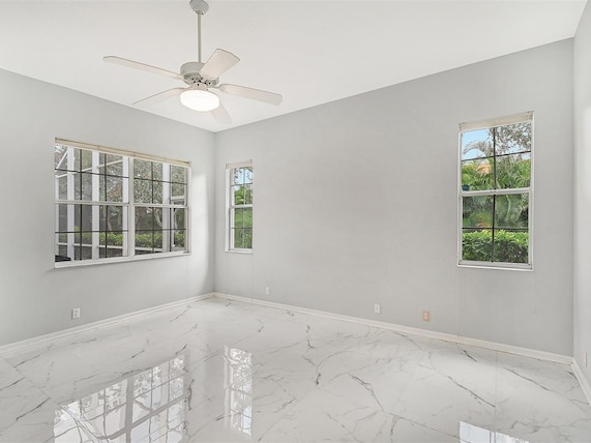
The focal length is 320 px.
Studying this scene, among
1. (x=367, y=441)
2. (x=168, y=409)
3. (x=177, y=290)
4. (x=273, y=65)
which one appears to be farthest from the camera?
(x=177, y=290)

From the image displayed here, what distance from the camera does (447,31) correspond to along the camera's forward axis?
274cm

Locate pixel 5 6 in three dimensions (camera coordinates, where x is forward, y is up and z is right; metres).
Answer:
(2.43, 1.61, -2.18)

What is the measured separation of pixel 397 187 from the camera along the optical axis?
379 centimetres

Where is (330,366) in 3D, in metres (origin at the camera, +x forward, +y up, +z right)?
(2.89, -1.31, 0.32)

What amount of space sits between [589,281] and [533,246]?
711 millimetres

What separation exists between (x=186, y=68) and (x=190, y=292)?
12.7 ft

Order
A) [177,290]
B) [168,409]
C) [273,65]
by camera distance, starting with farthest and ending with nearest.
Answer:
[177,290], [273,65], [168,409]

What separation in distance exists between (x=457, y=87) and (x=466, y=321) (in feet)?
8.16

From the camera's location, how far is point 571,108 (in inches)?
113

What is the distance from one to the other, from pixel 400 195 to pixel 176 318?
132 inches

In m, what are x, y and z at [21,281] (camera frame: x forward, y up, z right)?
(3.45, -0.63, -2.92)

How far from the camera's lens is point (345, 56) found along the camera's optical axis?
10.3 feet

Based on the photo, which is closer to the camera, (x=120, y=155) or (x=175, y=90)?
(x=175, y=90)

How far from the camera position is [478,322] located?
3275 millimetres

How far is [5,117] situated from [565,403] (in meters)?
5.58

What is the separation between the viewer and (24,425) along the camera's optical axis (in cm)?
207

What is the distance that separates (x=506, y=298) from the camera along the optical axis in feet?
10.3

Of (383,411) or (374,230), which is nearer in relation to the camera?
(383,411)

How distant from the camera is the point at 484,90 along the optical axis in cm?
326

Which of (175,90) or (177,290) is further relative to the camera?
(177,290)

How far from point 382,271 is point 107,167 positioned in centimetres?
385

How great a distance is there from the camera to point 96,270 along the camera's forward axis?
13.4ft
